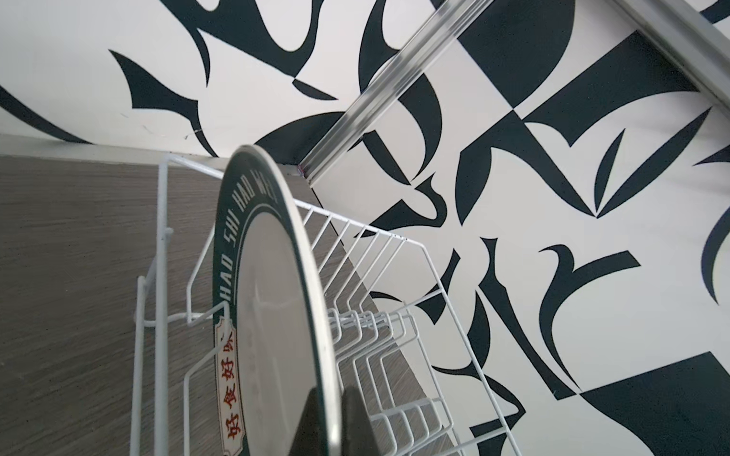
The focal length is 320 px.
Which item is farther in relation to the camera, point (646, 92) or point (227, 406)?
point (646, 92)

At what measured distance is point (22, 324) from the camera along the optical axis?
18.1cm

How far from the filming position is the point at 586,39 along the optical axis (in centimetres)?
40.5

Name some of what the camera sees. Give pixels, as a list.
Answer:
- dark-lettered plate [278, 326]

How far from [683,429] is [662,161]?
27.9 cm

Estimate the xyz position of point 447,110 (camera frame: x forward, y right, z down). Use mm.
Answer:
(485, 119, -163)

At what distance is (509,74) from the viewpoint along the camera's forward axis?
445 millimetres

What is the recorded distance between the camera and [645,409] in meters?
0.412

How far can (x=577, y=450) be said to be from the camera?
0.447m

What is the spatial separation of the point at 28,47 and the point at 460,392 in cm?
61.0

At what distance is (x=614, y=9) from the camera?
0.391 metres

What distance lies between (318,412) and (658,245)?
462mm

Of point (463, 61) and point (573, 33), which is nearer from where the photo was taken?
point (573, 33)

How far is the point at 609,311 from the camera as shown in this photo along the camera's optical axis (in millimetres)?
419

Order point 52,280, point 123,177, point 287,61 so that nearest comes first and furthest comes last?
point 52,280 < point 123,177 < point 287,61

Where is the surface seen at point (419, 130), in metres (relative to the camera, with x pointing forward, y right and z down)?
(0.508, 0.081, -0.143)

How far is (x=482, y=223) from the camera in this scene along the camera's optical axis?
476mm

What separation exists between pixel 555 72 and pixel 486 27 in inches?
4.28
